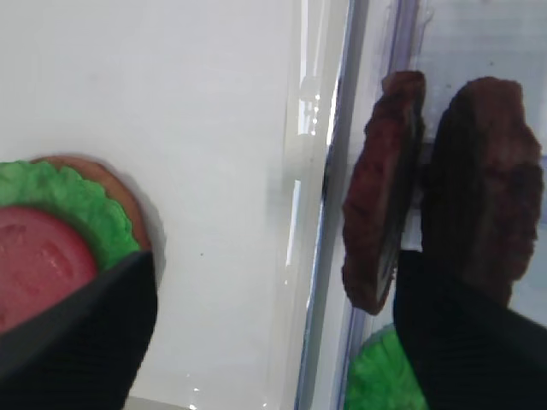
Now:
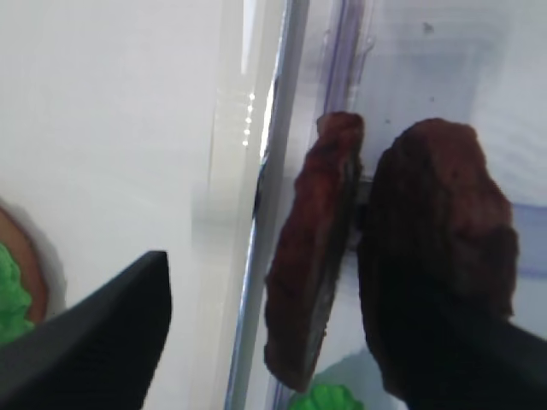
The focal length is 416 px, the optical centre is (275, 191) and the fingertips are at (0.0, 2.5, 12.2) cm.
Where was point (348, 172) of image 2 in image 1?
[411, 121]
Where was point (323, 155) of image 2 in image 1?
[389, 104]
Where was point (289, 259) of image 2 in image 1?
[362, 187]
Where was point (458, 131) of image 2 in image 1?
[504, 86]
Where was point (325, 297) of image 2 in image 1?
[393, 235]
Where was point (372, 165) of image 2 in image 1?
[433, 127]
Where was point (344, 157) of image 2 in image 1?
[408, 105]
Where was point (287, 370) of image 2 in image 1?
[363, 283]
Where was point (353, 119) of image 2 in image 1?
[415, 74]
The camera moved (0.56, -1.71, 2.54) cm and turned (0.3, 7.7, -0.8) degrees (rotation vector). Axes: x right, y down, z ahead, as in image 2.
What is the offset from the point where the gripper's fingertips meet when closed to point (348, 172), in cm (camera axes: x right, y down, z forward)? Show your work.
Same point in image 1: (411, 121)
Lens distortion: small
Corrected for the turn = (411, 121) rotated by (-0.3, -7.7, 0.8) degrees = (352, 127)
Parallax in y = 127 - 172 = -45 px
Pixels from centre = 127 - 191 = -64 px
Depth = (focal length * move down - pixels from centre * move ahead) / parallax = (416 * (-1.71) - (-64) * 2.54) / (-45) = (-711.36 - (-162.56)) / (-45) = -548.8 / (-45) = 12.2 cm
Right of the camera = (x - centre x) * depth / focal length = (348 - 275) * 12.2 / 416 = 2.1 cm
Down from the camera = (y - centre y) * depth / focal length = (172 - 191) * 12.2 / 416 = -0.6 cm
From the fingertips = (right, down, depth) - fingertips = (2.1, -0.6, 12.2) - (0.0, 2.5, 12.2) = (2.1, -3.1, 0.0) cm
Between the fingers? no
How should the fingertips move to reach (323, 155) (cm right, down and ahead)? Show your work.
Same point in image 1: (389, 104)
Lens distortion: small
Corrected for the turn = (389, 104) rotated by (-0.3, -7.7, 0.8) degrees = (332, 110)
Parallax in y = 110 - 155 = -45 px
Pixels from centre = 110 - 191 = -81 px
Depth = (focal length * move down - pixels from centre * move ahead) / parallax = (416 * (-1.71) - (-81) * 2.54) / (-45) = (-711.36 - (-205.74)) / (-45) = -505.62 / (-45) = 11.2 cm
Right of the camera = (x - centre x) * depth / focal length = (323 - 275) * 11.2 / 416 = 1.3 cm
Down from the camera = (y - centre y) * depth / focal length = (155 - 191) * 11.2 / 416 = -1.0 cm
From the fingertips = (right, down, depth) - fingertips = (1.3, -1.0, 11.2) - (0.0, 2.5, 12.2) = (1.3, -3.5, -1.0) cm
Between the fingers? no
